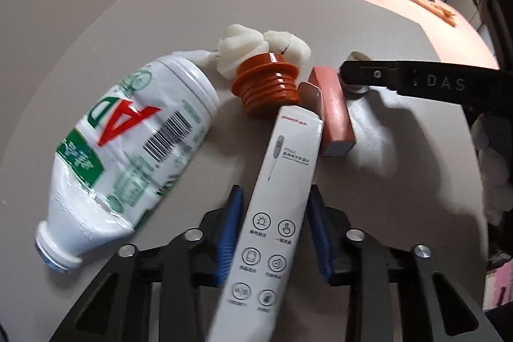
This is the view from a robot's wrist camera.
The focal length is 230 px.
Q1. If the orange threaded plug @ <268, 89> and the crumpled white drink bottle @ <129, 147> were accidentally swapped, on which side of the orange threaded plug @ <268, 89> would the crumpled white drink bottle @ <129, 147> then be, left or right?
[A] left
[B] right
A1. B

Q2. If this photo were mirrored by mistake, on which side of the crumpled white drink bottle @ <129, 147> would the orange threaded plug @ <268, 89> appear, left or right?
[A] right
[B] left
A2. B

Q3. Sorting the crumpled white drink bottle @ <129, 147> and the orange threaded plug @ <268, 89> by pixel row counted from the top, smallest first, which ends up first in the list: the crumpled white drink bottle @ <129, 147> or the orange threaded plug @ <268, 89>?
[A] the orange threaded plug
[B] the crumpled white drink bottle
A3. A

